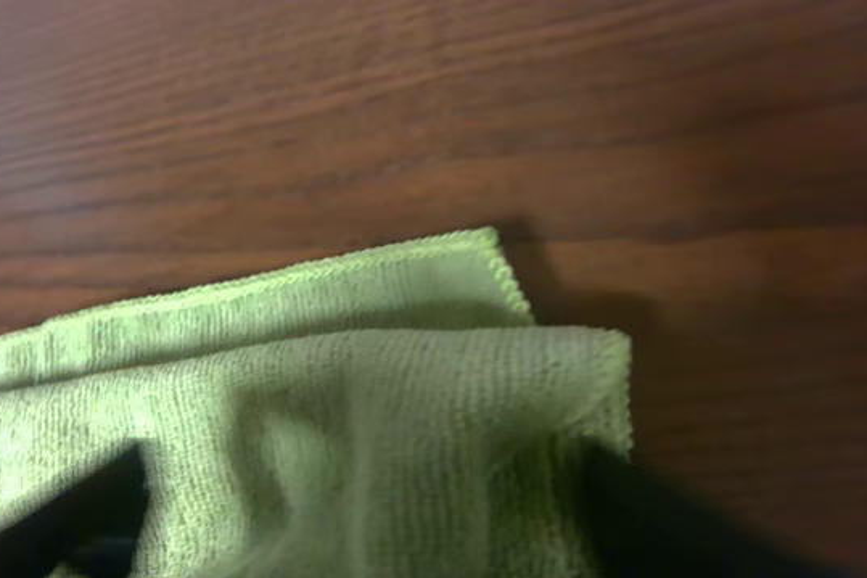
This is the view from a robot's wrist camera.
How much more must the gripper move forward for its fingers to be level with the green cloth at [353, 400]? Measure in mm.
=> About 12 millimetres along the axis.
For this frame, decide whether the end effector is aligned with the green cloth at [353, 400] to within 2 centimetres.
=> Yes.
